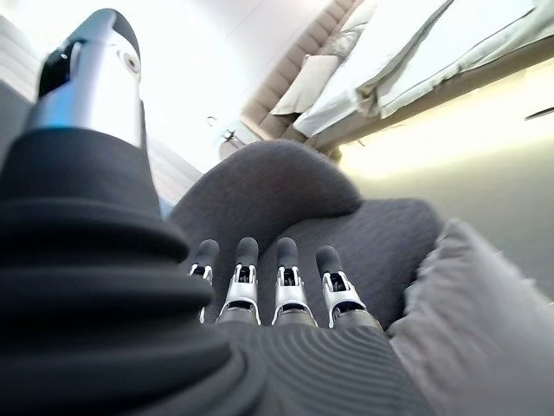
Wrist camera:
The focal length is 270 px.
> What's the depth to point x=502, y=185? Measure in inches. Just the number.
36.6
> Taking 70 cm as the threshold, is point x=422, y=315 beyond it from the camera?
no
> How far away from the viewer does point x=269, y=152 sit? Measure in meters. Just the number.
0.882
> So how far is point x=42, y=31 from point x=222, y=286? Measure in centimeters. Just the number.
214.1
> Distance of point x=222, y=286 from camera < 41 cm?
no
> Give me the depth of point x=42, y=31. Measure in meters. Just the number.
1.865
